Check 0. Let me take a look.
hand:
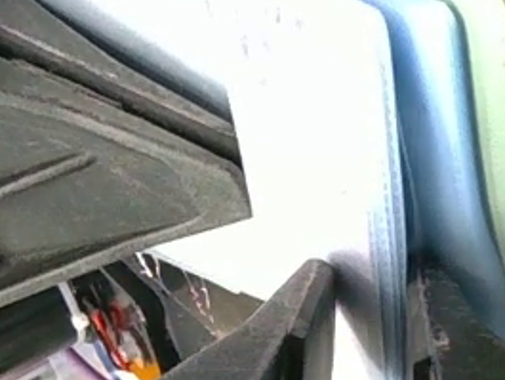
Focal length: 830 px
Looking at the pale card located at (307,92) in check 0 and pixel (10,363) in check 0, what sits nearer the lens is the pale card located at (307,92) in check 0.
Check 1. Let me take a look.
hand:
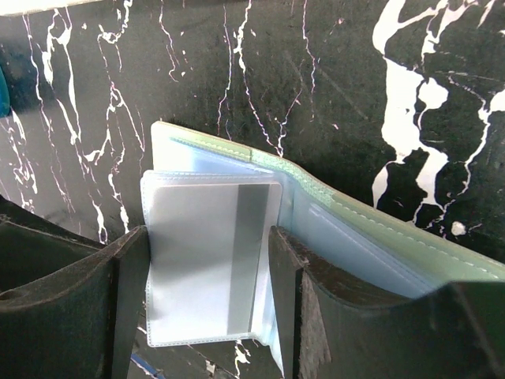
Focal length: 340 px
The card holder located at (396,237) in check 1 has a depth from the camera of 4 inches.
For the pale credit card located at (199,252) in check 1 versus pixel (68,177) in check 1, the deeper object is pixel (68,177) in check 1.
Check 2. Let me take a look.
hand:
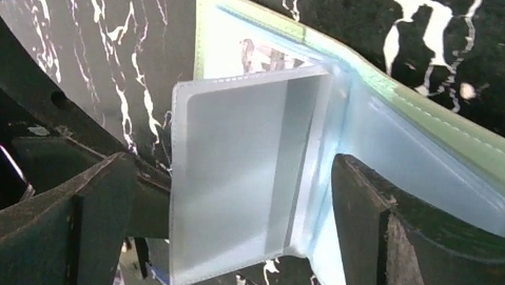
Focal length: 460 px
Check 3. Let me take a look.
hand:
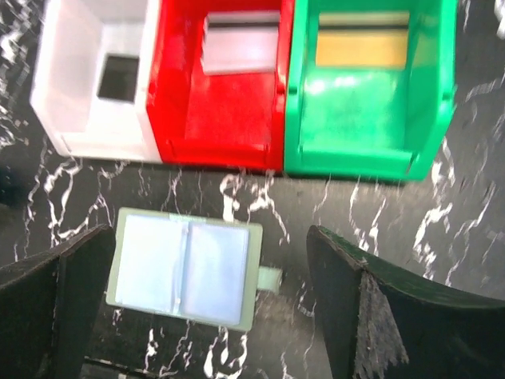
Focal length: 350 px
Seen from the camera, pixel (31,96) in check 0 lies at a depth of 7 inches.
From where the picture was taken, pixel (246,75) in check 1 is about 5 inches away.
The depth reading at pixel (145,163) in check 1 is 8 inches.
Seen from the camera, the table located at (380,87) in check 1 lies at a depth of 4 inches.
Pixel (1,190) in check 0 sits 7 inches from the camera.
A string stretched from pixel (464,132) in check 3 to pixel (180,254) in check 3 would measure 12 inches.
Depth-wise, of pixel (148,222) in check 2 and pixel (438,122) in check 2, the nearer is pixel (438,122) in check 2.
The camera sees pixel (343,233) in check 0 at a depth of 6 inches.
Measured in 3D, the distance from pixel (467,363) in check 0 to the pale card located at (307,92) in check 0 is 2 inches.
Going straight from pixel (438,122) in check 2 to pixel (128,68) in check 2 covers 8 inches.
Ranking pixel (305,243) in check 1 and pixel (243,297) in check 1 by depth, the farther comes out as pixel (243,297) in check 1.
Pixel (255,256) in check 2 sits 8 inches from the camera.
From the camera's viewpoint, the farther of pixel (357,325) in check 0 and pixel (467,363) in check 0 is pixel (357,325) in check 0.
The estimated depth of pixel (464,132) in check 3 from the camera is 13 inches.
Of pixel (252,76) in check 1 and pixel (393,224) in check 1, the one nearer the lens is pixel (393,224) in check 1.
